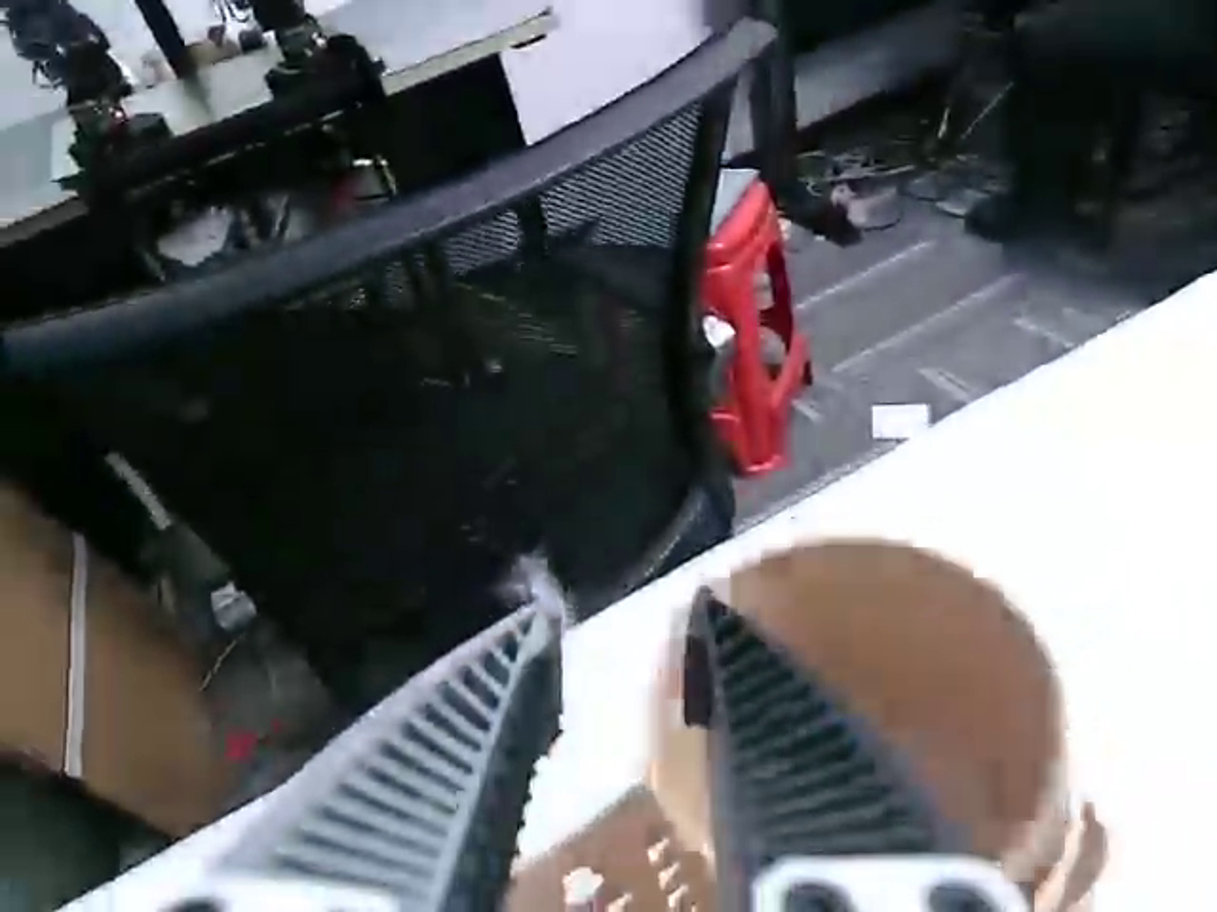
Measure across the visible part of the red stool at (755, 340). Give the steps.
Real size ≈ 46.7 cm
Edge pixels: (743, 191), (766, 472)
Apparent size = √((766 − 743)² + (472 − 191)²) = 282 px
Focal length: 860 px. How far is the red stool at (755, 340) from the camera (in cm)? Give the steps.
Depth = focal length × real size / apparent size = 860 × 46.7 / 282 = 142.4 cm
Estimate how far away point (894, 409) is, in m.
1.567
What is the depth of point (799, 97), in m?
2.299
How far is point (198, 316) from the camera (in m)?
0.414
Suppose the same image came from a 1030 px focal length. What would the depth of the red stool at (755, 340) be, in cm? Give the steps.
Depth = focal length × real size / apparent size = 1030 × 46.7 / 282 = 170.6 cm
